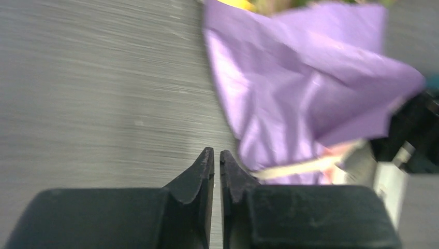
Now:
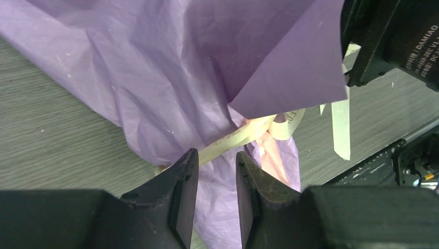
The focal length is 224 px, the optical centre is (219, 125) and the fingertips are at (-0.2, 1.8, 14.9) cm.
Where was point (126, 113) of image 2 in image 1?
[251, 131]
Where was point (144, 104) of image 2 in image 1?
[265, 130]
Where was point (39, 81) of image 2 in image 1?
[210, 98]
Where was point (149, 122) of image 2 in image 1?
[260, 141]
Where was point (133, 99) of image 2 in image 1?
[260, 125]
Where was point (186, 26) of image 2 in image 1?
[311, 97]
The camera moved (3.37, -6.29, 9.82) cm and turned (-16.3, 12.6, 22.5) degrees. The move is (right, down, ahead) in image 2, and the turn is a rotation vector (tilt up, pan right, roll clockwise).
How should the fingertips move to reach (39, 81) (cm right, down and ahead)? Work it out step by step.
Same point in image 1: (210, 98)
Lens distortion: small
Without the rotation = (210, 98) rotated by (16.3, -12.6, -22.5) degrees = (133, 45)
Parallax in x = 133 - 39 = 94 px
Pixels from centre = 133 - 219 = -86 px
Depth = (focal length * move right - pixels from centre * move ahead) / parallax = (224 * 3.37 - (-86) * 9.82) / 94 = (754.88 - (-844.52)) / 94 = 1599.4 / 94 = 17.0 cm
Right of the camera ~ -13.9 cm
Down from the camera ~ -3.4 cm
From the fingertips = (right, down, depth) - fingertips = (-13.9, -3.4, 17.0) - (-0.2, 1.8, 14.9) = (-13.7, -5.2, 2.1) cm
If I closed now, would that point be between the fingertips? no
